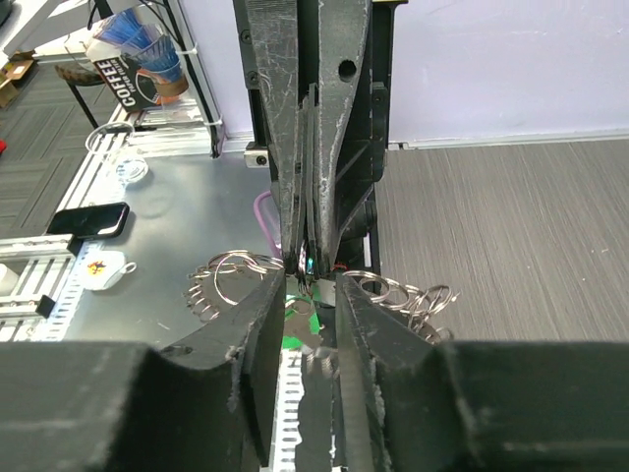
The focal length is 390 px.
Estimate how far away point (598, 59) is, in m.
0.65
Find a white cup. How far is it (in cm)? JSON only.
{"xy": [10, 277], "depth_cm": 62.9}
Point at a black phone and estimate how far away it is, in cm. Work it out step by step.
Pixel: (101, 221)
Edge pixels: (48, 228), (126, 218)
Span in the image = √((126 - 48)² + (228 - 218)²) = 79 px
Physical span ≈ 14.4 cm
Depth = focal length · physical span / span in the image = 390 · 14.4 / 79 = 71.1 cm
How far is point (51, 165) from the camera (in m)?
2.10
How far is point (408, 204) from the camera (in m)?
0.65
